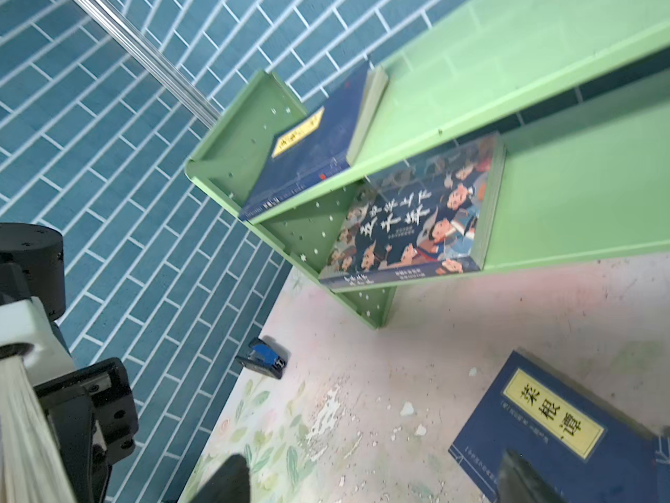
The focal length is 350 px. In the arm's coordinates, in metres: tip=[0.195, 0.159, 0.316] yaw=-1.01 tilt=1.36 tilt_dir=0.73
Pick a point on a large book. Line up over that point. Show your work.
Large book: at (416, 227)
Where the gripper would land: below the picture
Error right in the picture ≈ -0.041 m
Error up in the picture ≈ 0.299 m
Picture right, in the arm's axes = (cos(yaw), sin(yaw)) = (cos(-1.01), sin(-1.01)) = (0.532, -0.847)
Picture up, in the arm's axes = (-sin(yaw), cos(yaw)) = (0.847, 0.532)
Move = error right × picture right + error up × picture up = -0.041 × (0.532, -0.847) + 0.299 × (0.847, 0.532) = (0.231, 0.194) m
New position = tip + move = (0.195, 0.159) + (0.231, 0.194) = (0.426, 0.353) m
Length of the move = √(0.231² + 0.194²) = 0.302 m
Lined up to begin with (within 0.02 m)? 0.302 ≥ 0.02, so no
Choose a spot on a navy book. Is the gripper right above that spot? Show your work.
Navy book: at (314, 149)
Where the gripper would land: below the picture
Error right in the picture ≈ -0.075 m
Error up in the picture ≈ 0.304 m
Picture right, in the arm's axes = (cos(yaw), sin(yaw)) = (cos(-1.01), sin(-1.01)) = (0.532, -0.847)
Picture up, in the arm's axes = (-sin(yaw), cos(yaw)) = (0.847, 0.532)
Move = error right × picture right + error up × picture up = -0.075 × (0.532, -0.847) + 0.304 × (0.847, 0.532) = (0.218, 0.225) m
New position = tip + move = (0.195, 0.159) + (0.218, 0.225) = (0.413, 0.384) m
Length of the move = √(0.218² + 0.225²) = 0.313 m
Lined up (within 0.02 m)? 0.313 ≥ 0.02, so no
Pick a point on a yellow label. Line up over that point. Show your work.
Yellow label: at (580, 432)
Where the gripper would land: below the picture
Error right in the picture ≈ 0.018 m
Error up in the picture ≈ 0.108 m
Picture right, in the arm's axes = (cos(yaw), sin(yaw)) = (cos(-1.01), sin(-1.01)) = (0.532, -0.847)
Picture up, in the arm's axes = (-sin(yaw), cos(yaw)) = (0.847, 0.532)
Move = error right × picture right + error up × picture up = 0.018 × (0.532, -0.847) + 0.108 × (0.847, 0.532) = (0.101, 0.042) m
New position = tip + move = (0.195, 0.159) + (0.101, 0.042) = (0.296, 0.201) m
Length of the move = √(0.101² + 0.042²) = 0.109 m
Lined up to begin with (within 0.02 m)? 0.109 ≥ 0.02, so no
